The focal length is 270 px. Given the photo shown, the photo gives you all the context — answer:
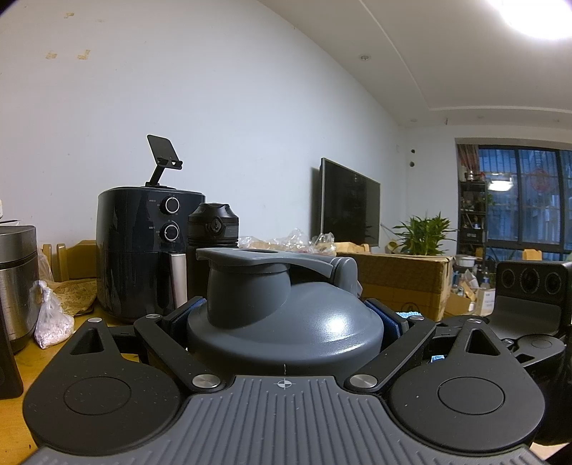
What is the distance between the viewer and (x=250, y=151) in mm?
1251

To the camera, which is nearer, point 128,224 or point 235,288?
point 235,288

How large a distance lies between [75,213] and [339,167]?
153.9 centimetres

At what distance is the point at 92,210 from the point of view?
728 mm

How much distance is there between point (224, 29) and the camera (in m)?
1.01

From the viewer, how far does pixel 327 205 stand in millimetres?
1655

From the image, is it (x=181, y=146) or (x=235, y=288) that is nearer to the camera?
(x=235, y=288)

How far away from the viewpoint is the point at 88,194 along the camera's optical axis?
2.335 ft

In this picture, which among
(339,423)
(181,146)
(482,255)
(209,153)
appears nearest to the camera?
(339,423)

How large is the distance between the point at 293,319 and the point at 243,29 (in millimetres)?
1570

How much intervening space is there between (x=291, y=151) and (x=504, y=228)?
290.4 cm

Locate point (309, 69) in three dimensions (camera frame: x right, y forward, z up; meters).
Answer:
(0.168, 1.530, 1.168)

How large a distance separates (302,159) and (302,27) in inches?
38.96

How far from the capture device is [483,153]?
2598 mm

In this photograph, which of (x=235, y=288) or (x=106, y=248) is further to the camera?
(x=106, y=248)

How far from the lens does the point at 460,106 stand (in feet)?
6.94

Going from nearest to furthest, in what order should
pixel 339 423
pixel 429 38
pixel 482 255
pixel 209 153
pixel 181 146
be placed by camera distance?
1. pixel 339 423
2. pixel 181 146
3. pixel 209 153
4. pixel 429 38
5. pixel 482 255

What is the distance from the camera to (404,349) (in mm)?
73

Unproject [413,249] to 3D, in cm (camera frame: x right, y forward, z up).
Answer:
(99.3, 188.7, -5.8)

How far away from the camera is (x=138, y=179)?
85.4 cm

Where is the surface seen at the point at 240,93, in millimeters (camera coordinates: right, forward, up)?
(-218, 1158, 732)

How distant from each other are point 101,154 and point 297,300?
3.147ft

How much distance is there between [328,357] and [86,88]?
1.07 meters
